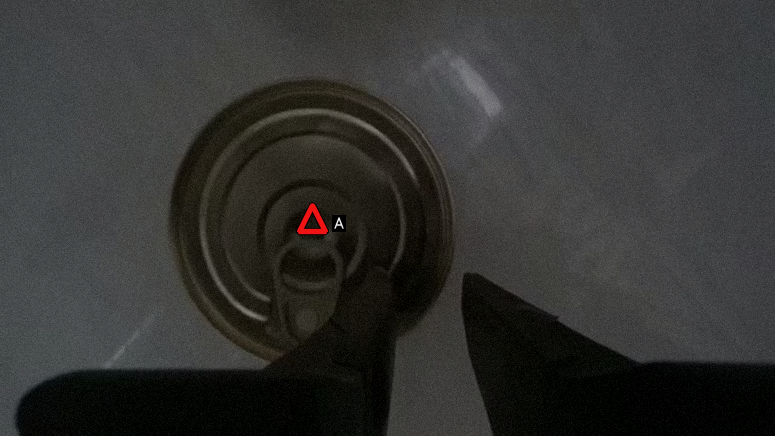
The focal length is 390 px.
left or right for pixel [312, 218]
Left
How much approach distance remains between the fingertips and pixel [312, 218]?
About 27 millimeters
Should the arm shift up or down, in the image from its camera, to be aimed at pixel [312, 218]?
Up
